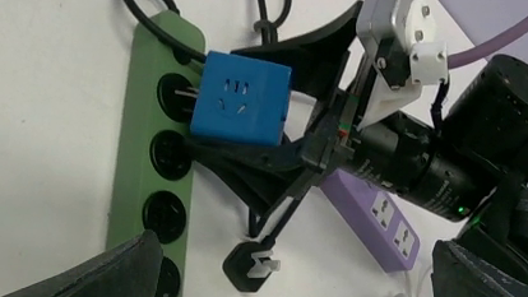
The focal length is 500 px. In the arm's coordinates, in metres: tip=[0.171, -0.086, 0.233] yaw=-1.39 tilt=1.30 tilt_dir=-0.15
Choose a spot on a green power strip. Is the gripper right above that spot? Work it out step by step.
Green power strip: pixel (132, 188)
Where the gripper would land: (10, 282)
Gap right in the image ≈ 0.056 m
Gap up in the image ≈ 0.066 m
Image right, in the arm's axes = (cos(yaw), sin(yaw)) = (cos(-1.39), sin(-1.39)) = (0.180, -0.984)
Image up, in the arm's axes = (-sin(yaw), cos(yaw)) = (0.984, 0.180)
Move = gap right × image right + gap up × image up = 0.056 × (0.180, -0.984) + 0.066 × (0.984, 0.180) = (0.075, -0.043) m
Target = tip + move = (0.171, -0.086) + (0.075, -0.043) = (0.246, -0.129) m
Length of the move = √(0.075² + (-0.043)²) = 0.086 m
Lined up (within 0.02 m)? 0.086 ≥ 0.02, so no
